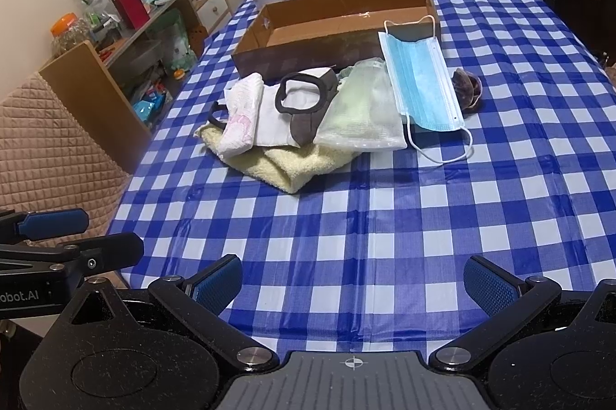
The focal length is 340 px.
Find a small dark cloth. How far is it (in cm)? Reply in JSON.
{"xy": [467, 90], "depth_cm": 39.8}
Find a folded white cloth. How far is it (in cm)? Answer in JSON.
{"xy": [240, 116], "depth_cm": 41.7}
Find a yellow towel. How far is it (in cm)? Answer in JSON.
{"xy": [290, 164], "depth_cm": 36.9}
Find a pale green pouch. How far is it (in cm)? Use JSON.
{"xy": [363, 116], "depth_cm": 36.2}
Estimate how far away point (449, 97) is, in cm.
40.1
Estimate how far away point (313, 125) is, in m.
0.370
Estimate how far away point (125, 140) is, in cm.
96.4
